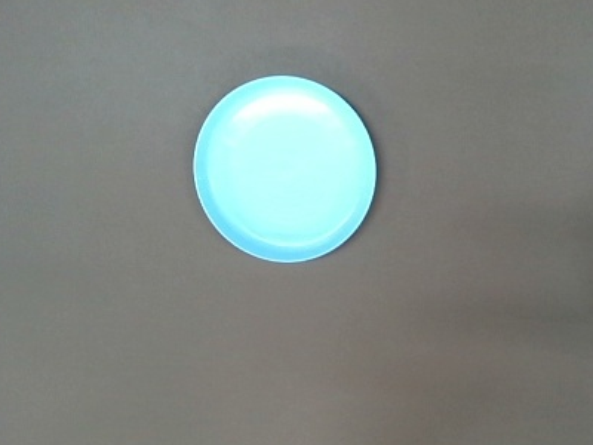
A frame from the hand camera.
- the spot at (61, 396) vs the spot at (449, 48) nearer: spot at (449, 48)
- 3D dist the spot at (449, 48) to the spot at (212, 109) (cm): 24.5
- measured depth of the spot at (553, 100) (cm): 55.0
